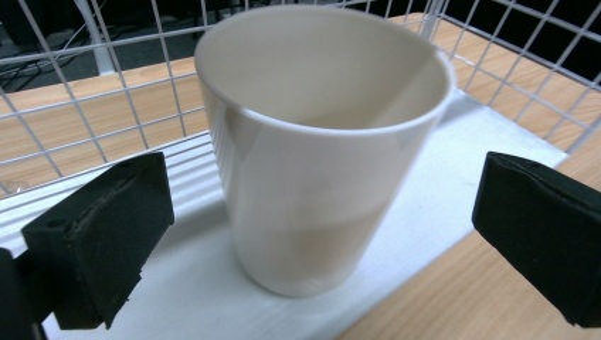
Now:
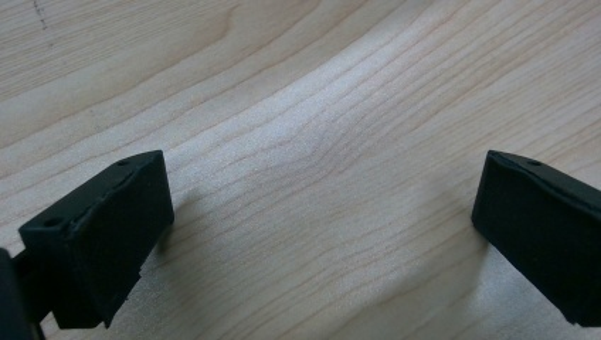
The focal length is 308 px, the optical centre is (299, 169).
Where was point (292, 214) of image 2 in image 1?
out of view
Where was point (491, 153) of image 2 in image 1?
on the gripper
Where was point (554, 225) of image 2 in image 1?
on the gripper
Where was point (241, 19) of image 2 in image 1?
out of view
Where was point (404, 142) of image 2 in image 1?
out of view
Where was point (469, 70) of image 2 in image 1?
out of view
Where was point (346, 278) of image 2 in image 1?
out of view
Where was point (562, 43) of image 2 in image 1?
out of view
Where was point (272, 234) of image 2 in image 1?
out of view
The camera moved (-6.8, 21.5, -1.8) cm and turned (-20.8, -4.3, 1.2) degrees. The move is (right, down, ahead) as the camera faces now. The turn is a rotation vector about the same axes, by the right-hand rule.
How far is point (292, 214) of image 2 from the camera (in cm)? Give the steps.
In image 1: out of view, so can't triangulate
Depth ~ 9.5 cm
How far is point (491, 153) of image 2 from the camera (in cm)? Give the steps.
In image 1: it moves with the camera, so can't triangulate
Depth ~ 7.8 cm
